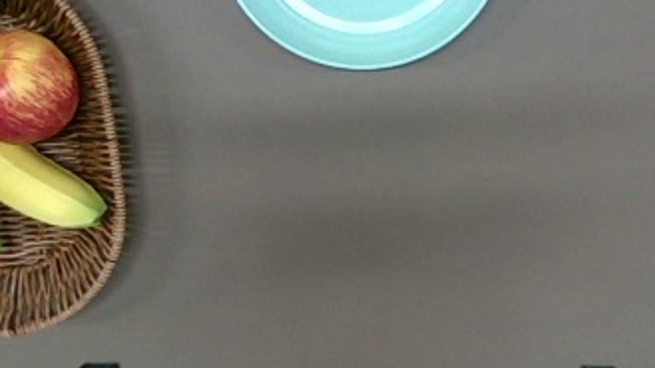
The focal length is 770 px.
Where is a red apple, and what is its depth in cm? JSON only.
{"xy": [12, 82], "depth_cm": 48.2}
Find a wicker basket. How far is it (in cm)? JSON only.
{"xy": [48, 271], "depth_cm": 57.2}
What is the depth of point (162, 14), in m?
0.55
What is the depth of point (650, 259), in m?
0.58
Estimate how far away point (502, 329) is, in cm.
59.1
